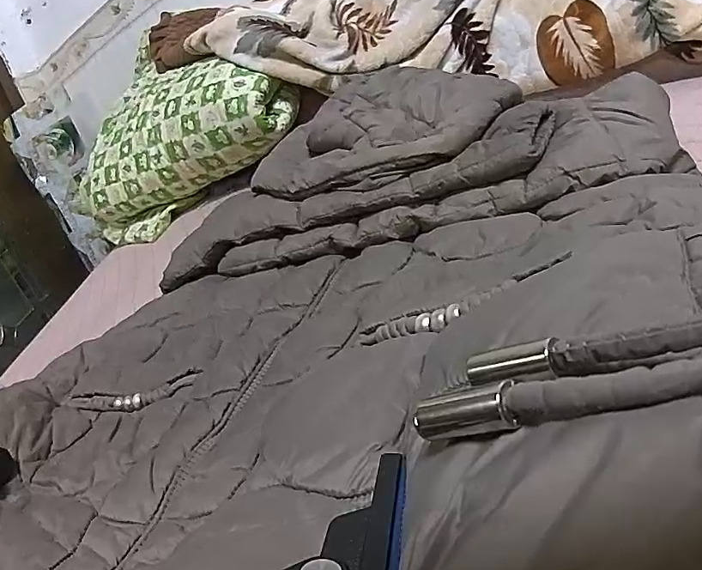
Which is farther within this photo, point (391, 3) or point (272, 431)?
point (391, 3)

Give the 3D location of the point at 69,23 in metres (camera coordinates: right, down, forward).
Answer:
(-0.797, -0.723, 1.176)

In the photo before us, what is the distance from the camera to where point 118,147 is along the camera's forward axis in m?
0.916

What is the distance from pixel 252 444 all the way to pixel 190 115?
70.2 cm

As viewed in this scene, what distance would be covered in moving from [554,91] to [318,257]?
1.485 ft

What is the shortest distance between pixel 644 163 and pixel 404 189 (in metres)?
0.181

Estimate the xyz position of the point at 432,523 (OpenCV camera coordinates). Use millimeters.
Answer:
(12, 38, 77)

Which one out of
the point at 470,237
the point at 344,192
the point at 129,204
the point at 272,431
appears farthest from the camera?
the point at 129,204

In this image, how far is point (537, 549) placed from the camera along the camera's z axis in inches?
2.39

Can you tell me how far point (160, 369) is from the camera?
0.368 meters

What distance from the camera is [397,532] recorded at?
0.081 m

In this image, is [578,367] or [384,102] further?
[384,102]

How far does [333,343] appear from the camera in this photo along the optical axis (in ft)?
0.952

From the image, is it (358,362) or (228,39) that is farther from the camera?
(228,39)

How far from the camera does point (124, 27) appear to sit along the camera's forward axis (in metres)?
1.146

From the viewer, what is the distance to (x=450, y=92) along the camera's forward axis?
0.472 m

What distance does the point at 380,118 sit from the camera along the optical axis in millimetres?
473

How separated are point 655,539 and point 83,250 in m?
1.401

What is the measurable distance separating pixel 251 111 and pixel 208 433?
600 mm

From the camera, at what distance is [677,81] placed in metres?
0.582

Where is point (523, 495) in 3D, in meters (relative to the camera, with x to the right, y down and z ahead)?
(0.024, 0.031, 0.069)

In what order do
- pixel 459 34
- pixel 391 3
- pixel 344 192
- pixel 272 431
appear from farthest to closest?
1. pixel 391 3
2. pixel 459 34
3. pixel 344 192
4. pixel 272 431

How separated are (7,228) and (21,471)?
1.156 meters
